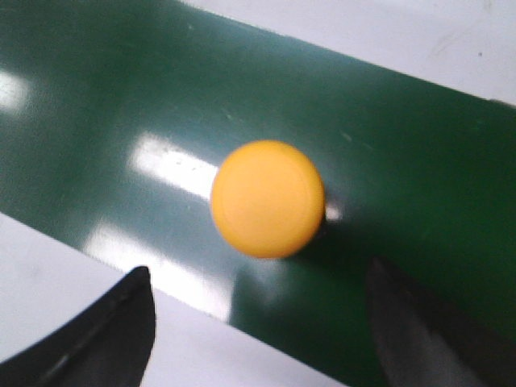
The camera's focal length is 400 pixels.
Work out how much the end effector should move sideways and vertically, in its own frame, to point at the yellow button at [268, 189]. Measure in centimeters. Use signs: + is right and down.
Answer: (0.1, -2.7)
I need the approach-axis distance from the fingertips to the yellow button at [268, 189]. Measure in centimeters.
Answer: 1.4
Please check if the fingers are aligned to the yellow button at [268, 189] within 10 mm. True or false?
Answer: false
